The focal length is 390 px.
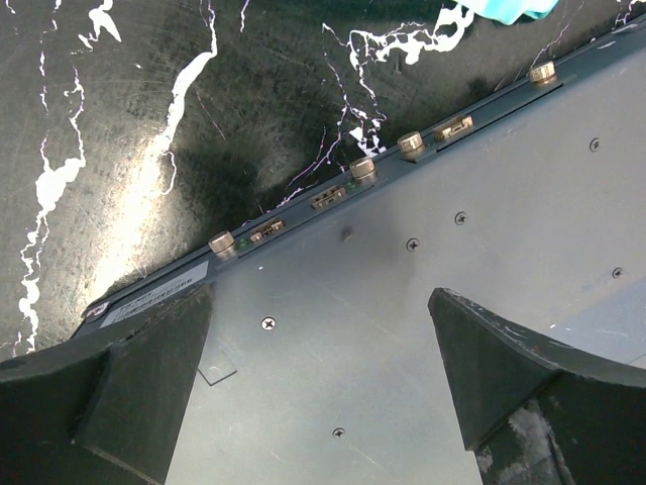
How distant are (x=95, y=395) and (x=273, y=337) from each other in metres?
0.093

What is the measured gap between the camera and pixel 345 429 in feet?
0.616

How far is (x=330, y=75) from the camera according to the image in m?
0.181

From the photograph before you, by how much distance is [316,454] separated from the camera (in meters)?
0.188

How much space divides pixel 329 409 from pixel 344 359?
0.027 metres

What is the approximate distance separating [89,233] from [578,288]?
0.236 metres

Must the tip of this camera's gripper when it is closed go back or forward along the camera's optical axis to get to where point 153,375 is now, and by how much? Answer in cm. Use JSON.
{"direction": "back", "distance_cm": 4.7}

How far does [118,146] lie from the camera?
171 millimetres

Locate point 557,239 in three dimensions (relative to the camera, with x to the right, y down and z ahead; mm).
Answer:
(108, -3, 181)

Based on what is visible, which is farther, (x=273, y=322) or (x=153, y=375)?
(x=273, y=322)

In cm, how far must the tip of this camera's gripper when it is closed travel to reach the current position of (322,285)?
1.3

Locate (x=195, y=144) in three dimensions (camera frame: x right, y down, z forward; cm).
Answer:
(-5.8, -4.6, 17.8)

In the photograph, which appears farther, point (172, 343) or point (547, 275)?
point (547, 275)

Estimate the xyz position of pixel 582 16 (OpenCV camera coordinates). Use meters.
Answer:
(0.131, -0.116, 0.197)

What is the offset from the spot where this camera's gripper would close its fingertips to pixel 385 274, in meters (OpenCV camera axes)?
(0.028, -0.007, 0.018)

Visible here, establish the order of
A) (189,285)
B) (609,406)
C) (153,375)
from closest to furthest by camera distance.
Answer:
(609,406), (153,375), (189,285)

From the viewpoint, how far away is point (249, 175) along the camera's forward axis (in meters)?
0.186

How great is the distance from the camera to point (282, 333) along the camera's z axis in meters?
0.165

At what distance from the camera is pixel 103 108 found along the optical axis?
0.543ft

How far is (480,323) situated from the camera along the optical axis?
0.106 metres

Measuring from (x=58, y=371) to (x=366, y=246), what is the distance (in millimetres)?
115

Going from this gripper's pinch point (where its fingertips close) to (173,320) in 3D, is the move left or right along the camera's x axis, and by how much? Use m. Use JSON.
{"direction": "left", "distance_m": 0.043}

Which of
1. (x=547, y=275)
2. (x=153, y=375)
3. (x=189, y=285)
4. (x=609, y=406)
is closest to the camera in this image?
(x=609, y=406)

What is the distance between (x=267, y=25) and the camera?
0.556 feet

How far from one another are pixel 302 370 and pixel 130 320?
0.088 meters

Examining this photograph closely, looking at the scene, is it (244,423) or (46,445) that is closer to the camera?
(46,445)
